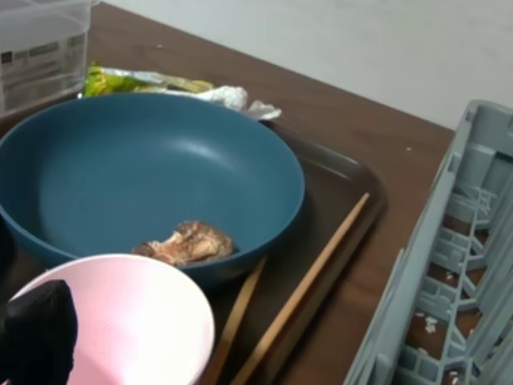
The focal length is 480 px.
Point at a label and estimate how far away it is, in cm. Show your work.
Pixel: (42, 69)
Endpoints: (2, 81), (82, 64)
Size in the image = √((82 − 2)² + (81 − 64)²) = 82 px
True size ≈ 7.7 cm
Distance = focal length × true size ÷ size in the image = 480 × 7.7 ÷ 82 = 45.1 cm
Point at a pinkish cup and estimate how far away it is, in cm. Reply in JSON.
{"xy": [144, 315], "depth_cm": 18.6}
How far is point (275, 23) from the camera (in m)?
0.651
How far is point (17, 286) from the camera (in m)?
0.278
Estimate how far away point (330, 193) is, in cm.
43.2
